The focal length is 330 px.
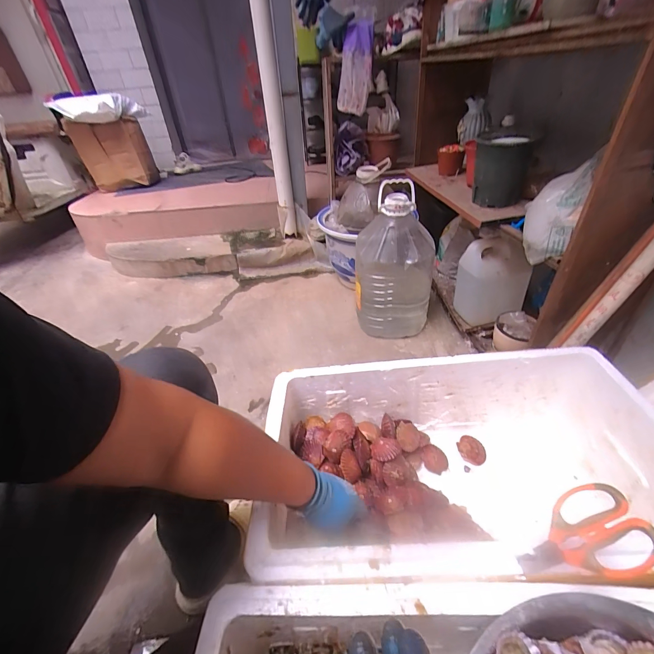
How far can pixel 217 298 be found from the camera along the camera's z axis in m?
1.542

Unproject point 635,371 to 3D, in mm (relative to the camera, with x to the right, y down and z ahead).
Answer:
(852, 124, 902)

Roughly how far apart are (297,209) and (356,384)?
1.123 meters

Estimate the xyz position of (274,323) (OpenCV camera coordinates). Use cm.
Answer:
(-22.1, -1.3, 136.7)

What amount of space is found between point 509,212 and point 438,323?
46.2 centimetres

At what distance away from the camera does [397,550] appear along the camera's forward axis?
439mm

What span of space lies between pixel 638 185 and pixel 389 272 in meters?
0.582

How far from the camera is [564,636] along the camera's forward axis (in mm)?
385

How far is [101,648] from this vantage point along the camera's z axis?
1.927 ft

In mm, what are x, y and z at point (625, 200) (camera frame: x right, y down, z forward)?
(557, -236, 608)

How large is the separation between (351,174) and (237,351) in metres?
0.950

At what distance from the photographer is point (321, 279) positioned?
1.577m

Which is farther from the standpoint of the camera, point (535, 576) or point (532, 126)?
point (532, 126)

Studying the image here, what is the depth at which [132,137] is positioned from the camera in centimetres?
206.0

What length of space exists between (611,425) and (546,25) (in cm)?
79.8

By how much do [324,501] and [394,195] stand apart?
0.868 m

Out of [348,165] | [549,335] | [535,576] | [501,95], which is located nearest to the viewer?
[535,576]

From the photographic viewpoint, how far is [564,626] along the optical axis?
388 mm

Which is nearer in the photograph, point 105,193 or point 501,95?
point 501,95

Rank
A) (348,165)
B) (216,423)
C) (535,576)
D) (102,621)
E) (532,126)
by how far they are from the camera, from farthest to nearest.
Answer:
(348,165)
(532,126)
(102,621)
(535,576)
(216,423)

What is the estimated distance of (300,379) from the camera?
725mm

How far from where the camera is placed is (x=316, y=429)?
74.2 centimetres

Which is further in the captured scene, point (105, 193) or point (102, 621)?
point (105, 193)
